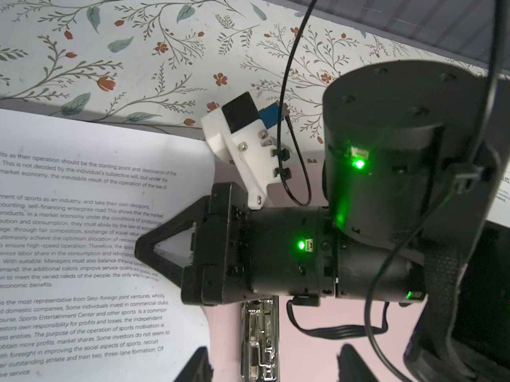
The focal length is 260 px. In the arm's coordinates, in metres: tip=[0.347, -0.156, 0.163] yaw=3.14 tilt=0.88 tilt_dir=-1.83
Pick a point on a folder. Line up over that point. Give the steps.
Folder: at (304, 381)
Spot straight below the gripper: (220, 340)
Offset right in the picture ≈ 0.072 m
Offset up in the picture ≈ -0.032 m
Picture right, in the arm's axes = (cos(yaw), sin(yaw)) = (cos(3.14), sin(3.14)) = (-1.000, 0.002)
Picture up, in the arm's axes = (-sin(yaw), cos(yaw)) = (-0.002, -1.000)
Move = offset right × picture right + offset up × picture up = 0.072 × (-1.000, 0.002) + (-0.032) × (-0.002, -1.000) = (-0.072, 0.032) m
Target = tip + move = (0.347, -0.156) + (-0.072, 0.032) = (0.275, -0.124) m
Length of the move = √((-0.072)² + 0.032²) = 0.079 m
Already lined up (within 0.02 m)? 0.079 ≥ 0.02, so no
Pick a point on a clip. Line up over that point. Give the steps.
Clip: at (260, 332)
Spot straight below the gripper: (220, 340)
Offset right in the picture ≈ 0.032 m
Offset up in the picture ≈ 0.005 m
Picture right, in the arm's axes = (cos(yaw), sin(yaw)) = (cos(3.14), sin(3.14)) = (-1.000, 0.002)
Picture up, in the arm's axes = (-sin(yaw), cos(yaw)) = (-0.002, -1.000)
Move = offset right × picture right + offset up × picture up = 0.032 × (-1.000, 0.002) + 0.005 × (-0.002, -1.000) = (-0.032, -0.005) m
Target = tip + move = (0.347, -0.156) + (-0.032, -0.005) = (0.315, -0.161) m
Length of the move = √((-0.032)² + (-0.005)²) = 0.032 m
Already lined up (within 0.02 m)? 0.032 ≥ 0.02, so no
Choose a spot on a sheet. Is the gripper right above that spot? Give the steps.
Sheet: at (39, 239)
Spot straight below the gripper: (220, 340)
Offset right in the picture ≈ -0.147 m
Offset up in the picture ≈ 0.071 m
Picture right, in the arm's axes = (cos(yaw), sin(yaw)) = (cos(3.14), sin(3.14)) = (-1.000, 0.002)
Picture up, in the arm's axes = (-sin(yaw), cos(yaw)) = (-0.002, -1.000)
Move = offset right × picture right + offset up × picture up = -0.147 × (-1.000, 0.002) + 0.071 × (-0.002, -1.000) = (0.147, -0.071) m
Target = tip + move = (0.347, -0.156) + (0.147, -0.071) = (0.494, -0.227) m
Length of the move = √(0.147² + (-0.071)²) = 0.163 m
Lined up (within 0.02 m)? 0.163 ≥ 0.02, so no
